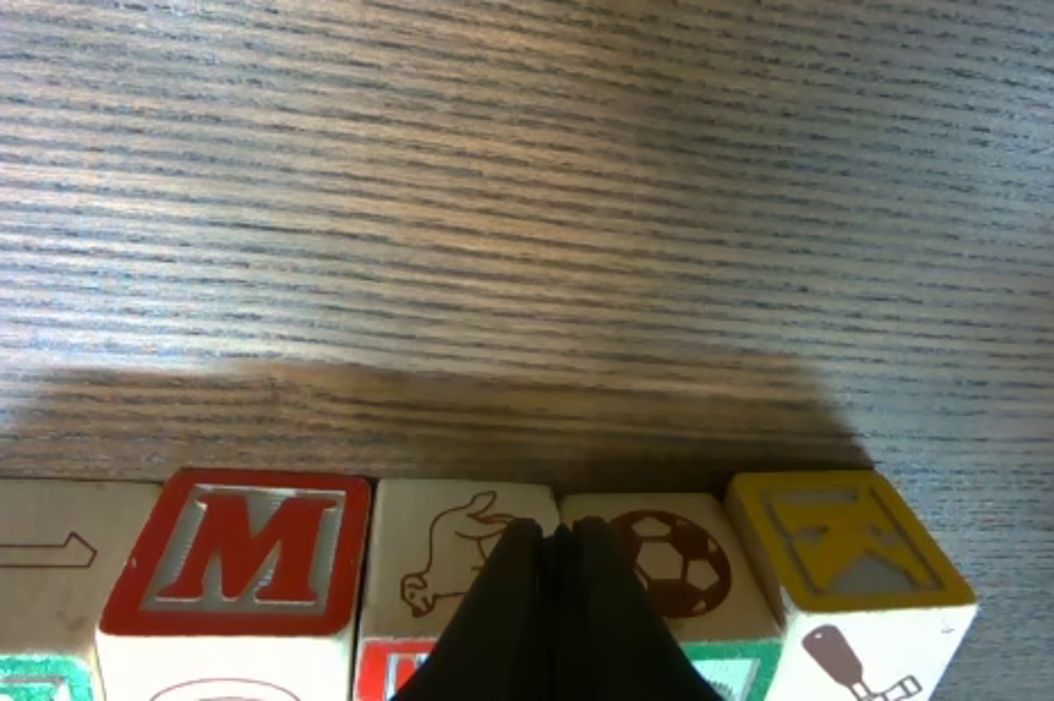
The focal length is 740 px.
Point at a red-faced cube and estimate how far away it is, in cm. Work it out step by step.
Location: (227, 625)
Edge pixels: (116, 585), (356, 585)
Size in pixels = 356 - 116 = 240 px
True size ~ 3.0 cm
Depth = focal length * true size / size in pixels = 740 * 3.0 / 240 = 9.2 cm
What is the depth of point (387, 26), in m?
0.087
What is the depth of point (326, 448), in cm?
11.5
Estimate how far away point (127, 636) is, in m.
0.087
